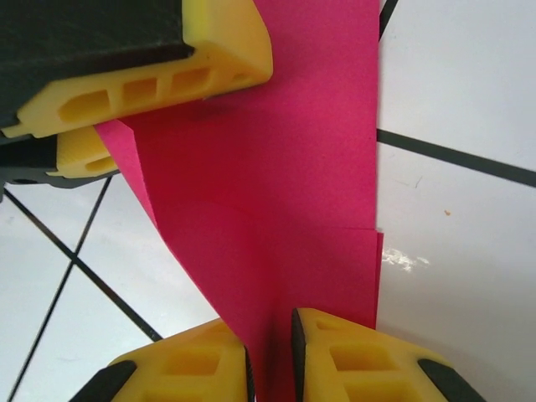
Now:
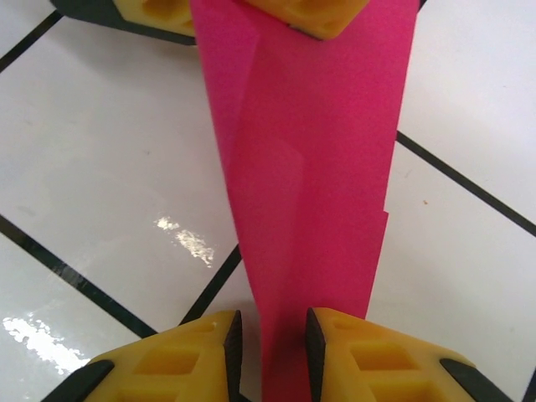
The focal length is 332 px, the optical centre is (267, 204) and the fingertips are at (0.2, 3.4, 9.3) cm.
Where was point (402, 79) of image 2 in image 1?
[371, 74]
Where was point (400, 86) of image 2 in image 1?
[370, 82]
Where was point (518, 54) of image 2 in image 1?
out of view
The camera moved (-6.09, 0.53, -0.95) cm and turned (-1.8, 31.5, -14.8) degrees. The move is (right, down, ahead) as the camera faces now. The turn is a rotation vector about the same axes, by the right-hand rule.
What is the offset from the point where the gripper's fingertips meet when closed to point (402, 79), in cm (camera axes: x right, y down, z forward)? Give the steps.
Match in image 1: (371, 74)
Lens distortion: small
Corrected for the turn = (371, 74) rotated by (1.8, -31.5, 14.8) degrees = (216, 74)
Parallax in x = 216 - 402 = -186 px
Pixels from centre = 216 - 267 = -51 px
Depth = (focal length * move right - pixels from centre * move ahead) / parallax = (332 * (-6.09) - (-51) * (-0.95)) / (-186) = (-2021.88 - 48.45) / (-186) = -2070.33 / (-186) = 11.1 cm
Right of the camera = (x - centre x) * depth / focal length = (402 - 267) * 11.1 / 332 = 4.5 cm
Down from the camera = (y - centre y) * depth / focal length = (79 - 204) * 11.1 / 332 = -4.2 cm
From the fingertips = (right, down, depth) - fingertips = (4.5, -4.2, 11.1) - (0.2, 3.4, 9.3) = (4.3, -7.6, 1.8) cm
Between the fingers? no
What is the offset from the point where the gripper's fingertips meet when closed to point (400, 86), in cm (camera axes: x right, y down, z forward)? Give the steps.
Match in image 1: (370, 82)
Lens distortion: small
Corrected for the turn = (370, 82) rotated by (1.8, -31.5, 14.8) degrees = (214, 81)
Parallax in x = 214 - 400 = -186 px
Pixels from centre = 214 - 267 = -53 px
Depth = (focal length * move right - pixels from centre * move ahead) / parallax = (332 * (-6.09) - (-53) * (-0.95)) / (-186) = (-2021.88 - 50.35) / (-186) = -2072.23 / (-186) = 11.1 cm
Right of the camera = (x - centre x) * depth / focal length = (400 - 267) * 11.1 / 332 = 4.4 cm
Down from the camera = (y - centre y) * depth / focal length = (86 - 204) * 11.1 / 332 = -3.9 cm
From the fingertips = (right, down, depth) - fingertips = (4.4, -3.9, 11.1) - (0.2, 3.4, 9.3) = (4.2, -7.3, 1.8) cm
Between the fingers? no
